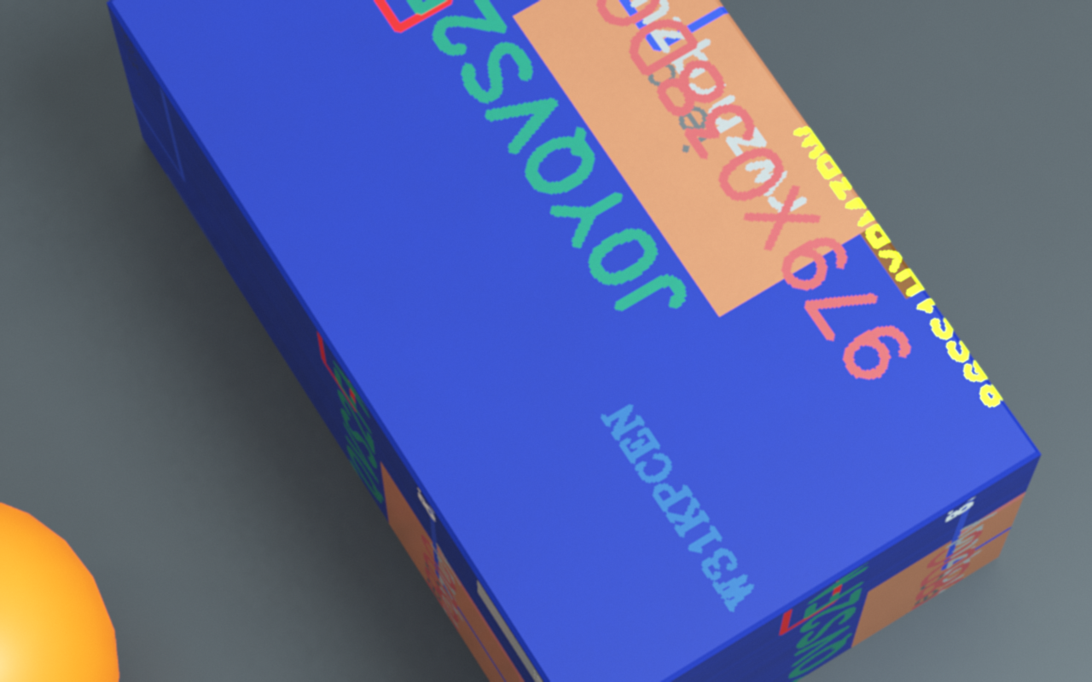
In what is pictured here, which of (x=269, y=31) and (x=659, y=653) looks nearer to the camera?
(x=659, y=653)

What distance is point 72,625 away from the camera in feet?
1.981

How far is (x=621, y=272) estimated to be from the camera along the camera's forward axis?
2.001 feet

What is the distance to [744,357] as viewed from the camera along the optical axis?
604mm

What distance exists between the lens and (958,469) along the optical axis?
59.8 centimetres

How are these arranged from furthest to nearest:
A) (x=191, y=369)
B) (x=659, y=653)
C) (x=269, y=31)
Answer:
(x=191, y=369) → (x=269, y=31) → (x=659, y=653)

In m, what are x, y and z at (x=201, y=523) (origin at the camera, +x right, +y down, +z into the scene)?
(-0.064, 0.034, 0.659)

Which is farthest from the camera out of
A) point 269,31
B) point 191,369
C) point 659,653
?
point 191,369

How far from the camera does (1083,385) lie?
66.8cm

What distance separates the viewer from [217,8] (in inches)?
24.69

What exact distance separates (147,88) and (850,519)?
0.496 ft

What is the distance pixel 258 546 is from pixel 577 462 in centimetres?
8.5

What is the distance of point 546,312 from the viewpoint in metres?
0.607

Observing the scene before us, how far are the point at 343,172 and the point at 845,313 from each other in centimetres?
9.0

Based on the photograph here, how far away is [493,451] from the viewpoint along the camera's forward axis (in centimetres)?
59.9

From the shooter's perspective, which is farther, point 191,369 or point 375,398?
point 191,369

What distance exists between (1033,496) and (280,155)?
156 mm

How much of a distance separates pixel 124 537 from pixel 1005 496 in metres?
0.164

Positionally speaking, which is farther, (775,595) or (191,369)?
(191,369)

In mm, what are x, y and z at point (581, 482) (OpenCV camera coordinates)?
(6, 24, 597)

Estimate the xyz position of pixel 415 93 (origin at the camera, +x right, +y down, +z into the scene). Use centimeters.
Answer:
(-2.3, -4.3, 62.1)

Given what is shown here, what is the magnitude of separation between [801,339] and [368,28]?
0.095 meters

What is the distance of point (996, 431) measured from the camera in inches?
23.62
